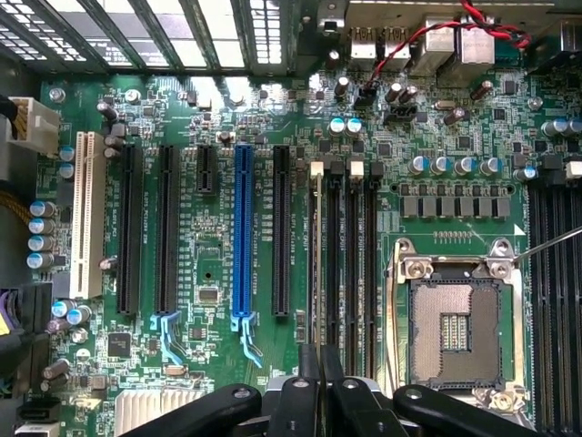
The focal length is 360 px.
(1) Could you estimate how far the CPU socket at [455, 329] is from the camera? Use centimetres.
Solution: 19.6 centimetres.
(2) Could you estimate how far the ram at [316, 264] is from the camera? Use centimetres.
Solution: 19.7 centimetres.
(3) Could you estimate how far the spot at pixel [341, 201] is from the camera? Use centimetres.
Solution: 19.9 centimetres.
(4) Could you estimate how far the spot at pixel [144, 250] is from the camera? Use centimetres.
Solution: 19.7 centimetres.
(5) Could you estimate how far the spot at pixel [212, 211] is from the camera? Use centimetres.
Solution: 19.9 centimetres.
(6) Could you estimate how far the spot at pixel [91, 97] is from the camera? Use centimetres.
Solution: 20.1 centimetres.
